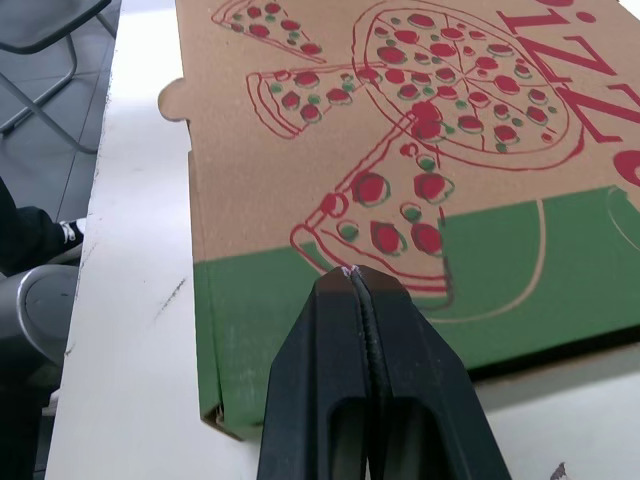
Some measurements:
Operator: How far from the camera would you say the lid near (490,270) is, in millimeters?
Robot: It's roughly 109 mm from the lens.
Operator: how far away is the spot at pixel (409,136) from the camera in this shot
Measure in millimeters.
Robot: About 135 mm.
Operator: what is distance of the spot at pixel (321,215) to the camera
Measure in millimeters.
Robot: It's about 115 mm away.
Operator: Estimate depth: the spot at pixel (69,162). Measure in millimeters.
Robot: 966 mm or so.
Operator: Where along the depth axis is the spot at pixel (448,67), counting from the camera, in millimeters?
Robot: Its depth is about 163 mm.
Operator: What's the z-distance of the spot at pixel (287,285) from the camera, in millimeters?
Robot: I'd estimate 104 mm.
